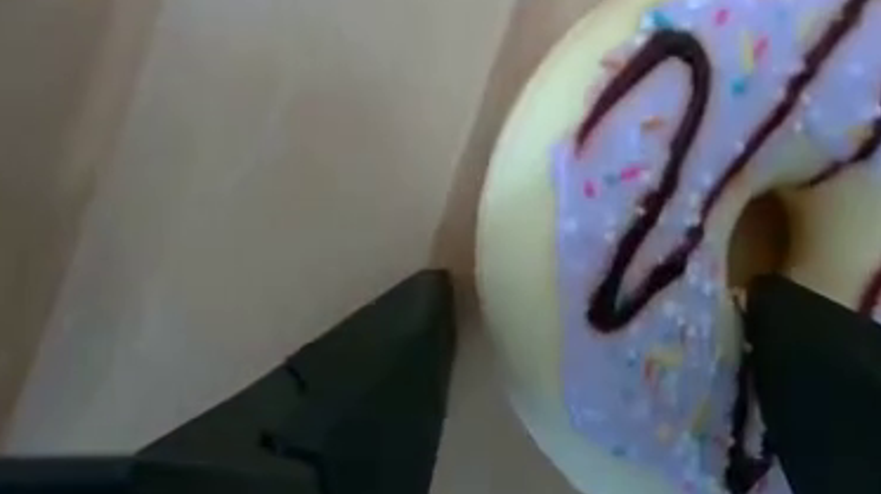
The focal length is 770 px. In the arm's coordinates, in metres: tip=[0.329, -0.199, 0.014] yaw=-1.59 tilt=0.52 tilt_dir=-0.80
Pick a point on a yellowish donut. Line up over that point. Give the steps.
Yellowish donut: pixel (754, 128)
Spot straight below the gripper: (604, 304)
Error right in the image ≈ 0.009 m
Error up in the image ≈ 0.023 m
Image right, in the arm's axes = (cos(yaw), sin(yaw)) = (cos(-1.59), sin(-1.59)) = (-0.019, -1.000)
Image up, in the arm's axes = (-sin(yaw), cos(yaw)) = (1.000, -0.019)
Move = error right × image right + error up × image up = 0.009 × (-0.019, -1.000) + 0.023 × (1.000, -0.019) = (0.023, -0.009) m
Target = tip + move = (0.329, -0.199) + (0.023, -0.009) = (0.352, -0.208) m
Length of the move = √(0.023² + (-0.009)²) = 0.025 m
Lined up before moving (within 0.02 m)? 0.025 ≥ 0.02, so no
